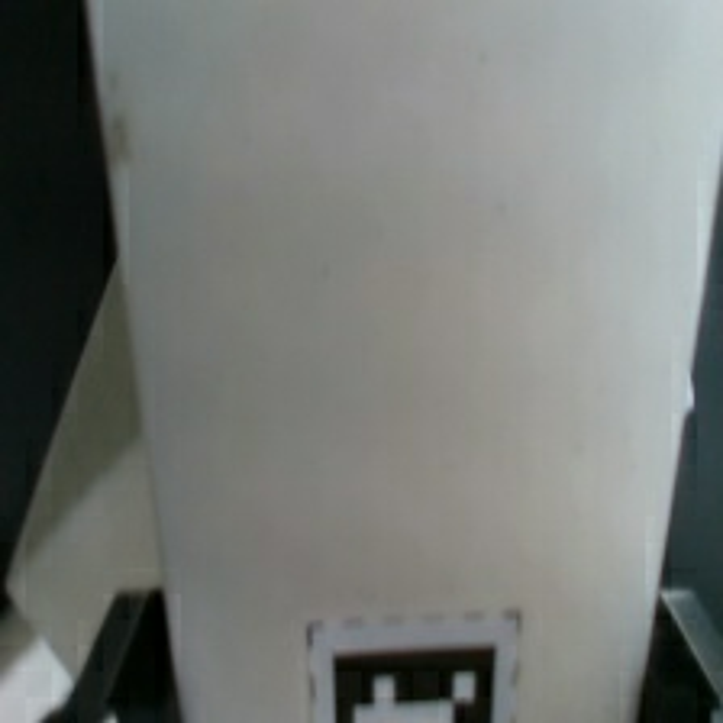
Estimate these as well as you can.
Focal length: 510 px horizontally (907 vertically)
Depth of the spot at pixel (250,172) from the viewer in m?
0.050
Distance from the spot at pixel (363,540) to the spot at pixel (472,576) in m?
0.013
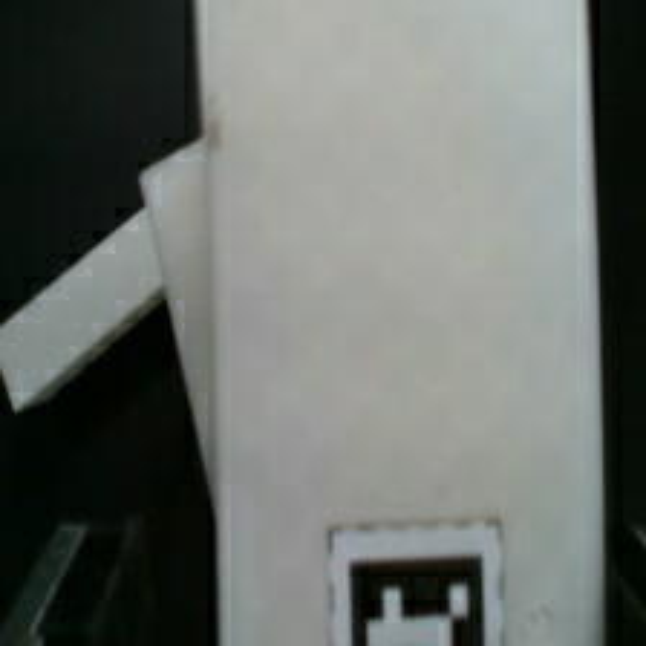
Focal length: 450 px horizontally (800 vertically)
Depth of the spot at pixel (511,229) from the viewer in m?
0.064
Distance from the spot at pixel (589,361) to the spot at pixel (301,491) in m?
0.042
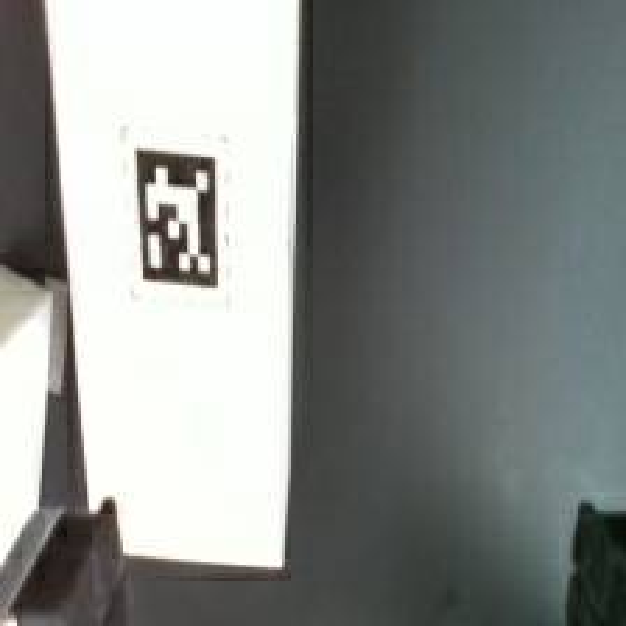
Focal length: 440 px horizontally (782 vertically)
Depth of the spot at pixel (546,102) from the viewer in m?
0.136
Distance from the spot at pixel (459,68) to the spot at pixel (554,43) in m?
0.028
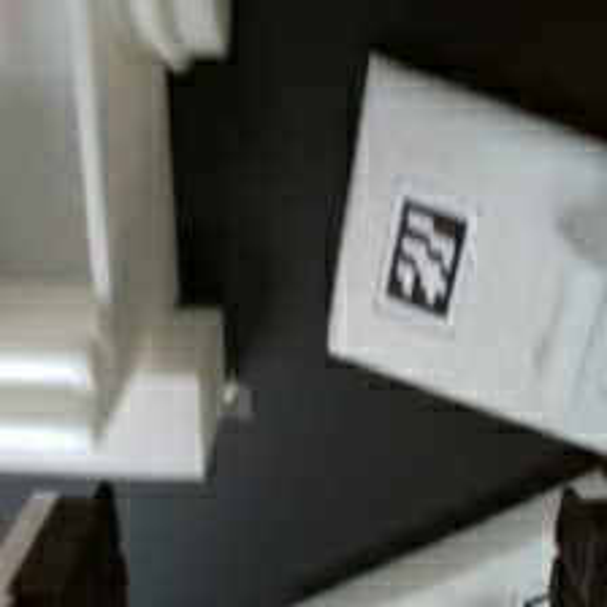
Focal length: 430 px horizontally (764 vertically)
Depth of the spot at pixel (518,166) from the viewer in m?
0.125
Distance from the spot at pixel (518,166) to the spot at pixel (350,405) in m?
0.071
